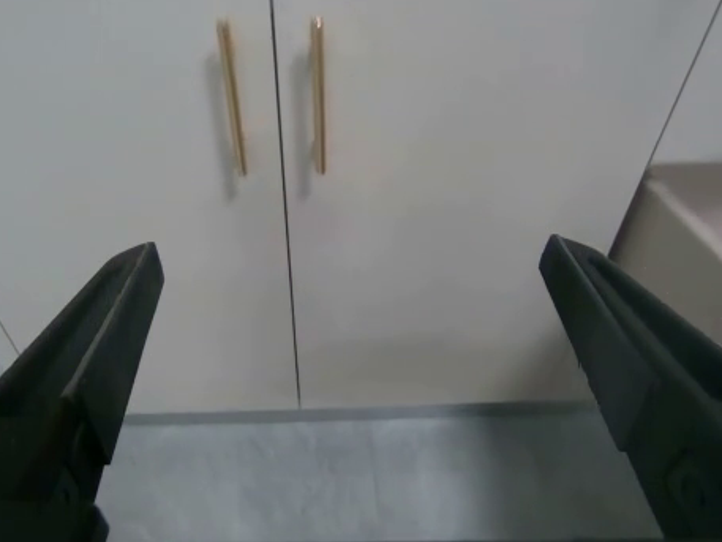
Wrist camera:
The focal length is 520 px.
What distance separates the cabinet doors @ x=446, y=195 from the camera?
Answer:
58.6 cm
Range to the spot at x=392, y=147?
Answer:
54.0 cm
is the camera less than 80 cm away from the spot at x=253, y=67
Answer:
yes
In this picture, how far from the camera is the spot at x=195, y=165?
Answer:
52.6 cm
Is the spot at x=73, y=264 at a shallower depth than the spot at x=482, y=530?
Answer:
yes
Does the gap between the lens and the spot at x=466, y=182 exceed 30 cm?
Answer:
yes
